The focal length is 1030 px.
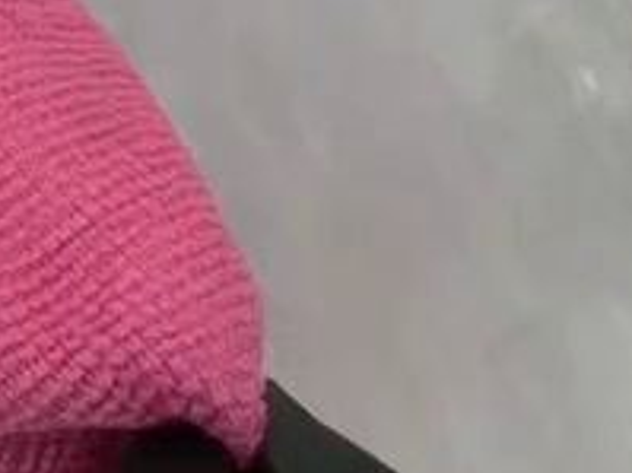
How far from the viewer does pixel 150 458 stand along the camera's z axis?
0.085 m

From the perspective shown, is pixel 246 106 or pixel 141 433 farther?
pixel 246 106

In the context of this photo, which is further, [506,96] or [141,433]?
[506,96]

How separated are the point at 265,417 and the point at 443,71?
11.8cm

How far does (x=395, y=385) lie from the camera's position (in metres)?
0.174

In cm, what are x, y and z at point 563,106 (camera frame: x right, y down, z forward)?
(4.6, -2.5, 20.9)

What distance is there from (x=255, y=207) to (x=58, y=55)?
0.065 metres

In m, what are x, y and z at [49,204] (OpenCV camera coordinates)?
(-0.028, -0.003, 0.105)

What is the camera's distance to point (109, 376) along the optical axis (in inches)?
3.78

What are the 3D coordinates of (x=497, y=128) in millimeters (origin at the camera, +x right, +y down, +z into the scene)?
(32, -20, 201)

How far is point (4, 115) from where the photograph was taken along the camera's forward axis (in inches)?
4.31

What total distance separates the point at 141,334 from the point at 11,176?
2.3 centimetres

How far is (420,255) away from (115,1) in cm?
7.0

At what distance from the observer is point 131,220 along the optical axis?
4.17 inches

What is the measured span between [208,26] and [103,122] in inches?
3.05

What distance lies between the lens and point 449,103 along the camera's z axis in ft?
0.653

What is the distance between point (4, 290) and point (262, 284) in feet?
0.249

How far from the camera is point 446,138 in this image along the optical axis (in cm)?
19.6

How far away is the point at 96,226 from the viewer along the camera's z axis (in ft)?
0.342

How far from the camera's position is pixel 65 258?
102mm
